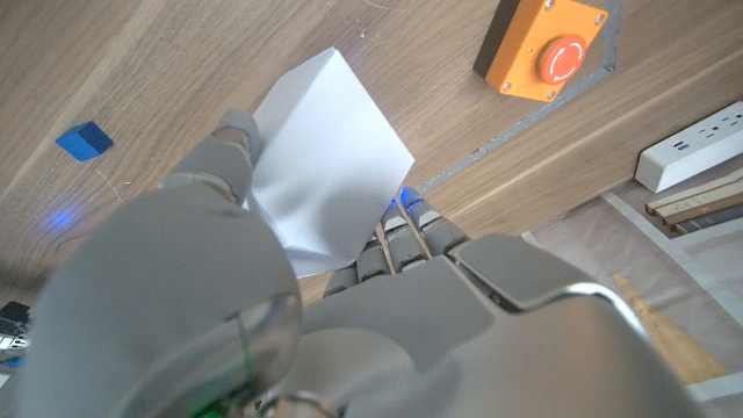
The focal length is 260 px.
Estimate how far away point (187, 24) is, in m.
0.24
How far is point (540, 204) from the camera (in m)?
0.50
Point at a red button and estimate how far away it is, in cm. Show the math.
Pixel: (563, 52)
Opposite edges: (556, 40), (569, 76)
Size in the image = √((569 - 556)² + (76 - 40)²) = 38 px
Real size ≈ 3.4 cm
Depth = focal length × real size / size in the image = 260 × 3.4 / 38 = 23.3 cm
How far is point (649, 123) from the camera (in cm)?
40.6
